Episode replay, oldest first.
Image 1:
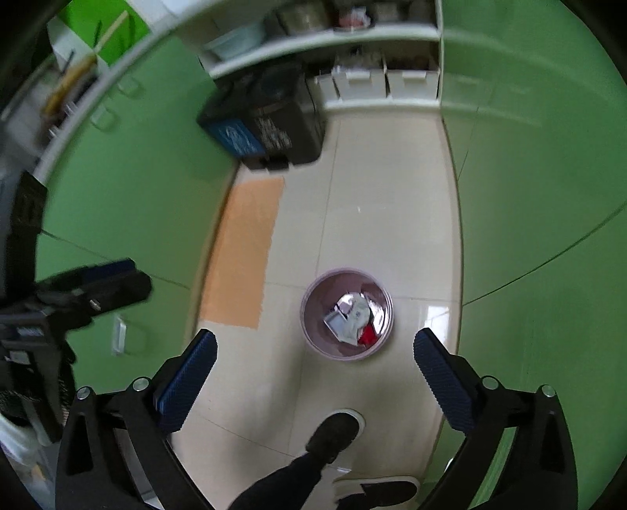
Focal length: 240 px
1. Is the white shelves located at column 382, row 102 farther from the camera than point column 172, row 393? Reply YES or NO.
YES
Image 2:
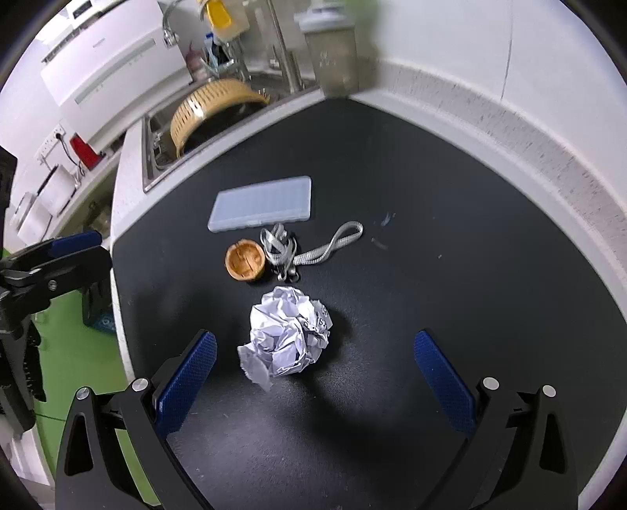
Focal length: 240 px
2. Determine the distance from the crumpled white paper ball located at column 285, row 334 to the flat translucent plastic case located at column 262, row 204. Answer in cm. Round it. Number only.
14
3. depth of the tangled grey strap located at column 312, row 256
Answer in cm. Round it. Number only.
19
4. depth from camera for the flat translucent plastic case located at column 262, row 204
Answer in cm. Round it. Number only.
23
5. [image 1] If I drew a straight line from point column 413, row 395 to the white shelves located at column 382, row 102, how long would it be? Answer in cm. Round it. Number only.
108
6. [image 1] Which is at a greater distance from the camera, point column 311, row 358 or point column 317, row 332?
point column 311, row 358
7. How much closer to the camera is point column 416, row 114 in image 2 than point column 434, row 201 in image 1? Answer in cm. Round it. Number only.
44
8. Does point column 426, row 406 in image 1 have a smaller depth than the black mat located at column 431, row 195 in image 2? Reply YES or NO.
NO
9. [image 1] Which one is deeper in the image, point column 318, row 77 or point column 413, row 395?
point column 318, row 77
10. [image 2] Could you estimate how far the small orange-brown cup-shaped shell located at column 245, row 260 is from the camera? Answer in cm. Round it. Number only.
20
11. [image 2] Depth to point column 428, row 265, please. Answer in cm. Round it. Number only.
18
